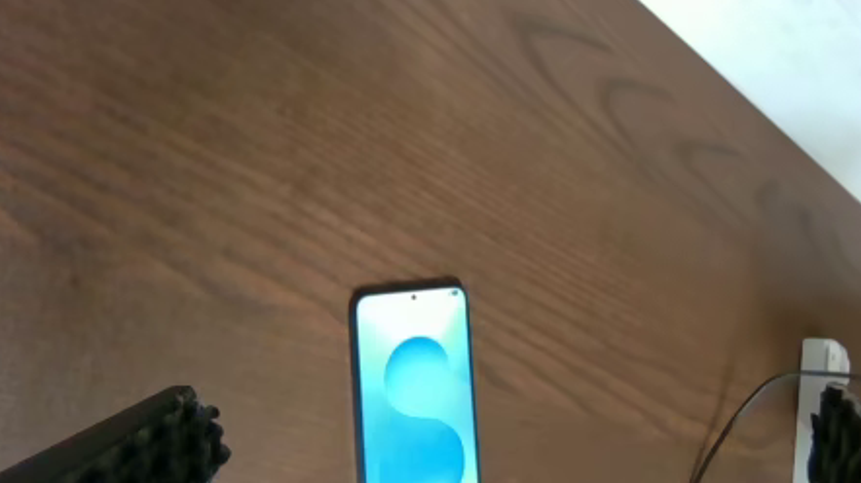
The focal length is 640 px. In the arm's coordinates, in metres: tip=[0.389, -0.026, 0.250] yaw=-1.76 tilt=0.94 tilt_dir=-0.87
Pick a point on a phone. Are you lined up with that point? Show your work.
Phone: pixel (413, 421)
Spot straight below the gripper: (148, 370)
Offset right in the picture ≈ 0.136 m
Offset up in the picture ≈ -0.029 m
Picture right, in the arm's axes = (cos(yaw), sin(yaw)) = (cos(-1.76), sin(-1.76)) = (-0.188, -0.982)
Picture up, in the arm's axes = (-sin(yaw), cos(yaw)) = (0.982, -0.188)
Move = offset right × picture right + offset up × picture up = 0.136 × (-0.188, -0.982) + (-0.029) × (0.982, -0.188) = (-0.054, -0.128) m
Goal = tip + move = (0.389, -0.026) + (-0.054, -0.128) = (0.335, -0.154) m
Distance to move = √((-0.054)² + (-0.128)²) = 0.139 m
Lined up (within 0.02 m)? 0.139 ≥ 0.02, so no
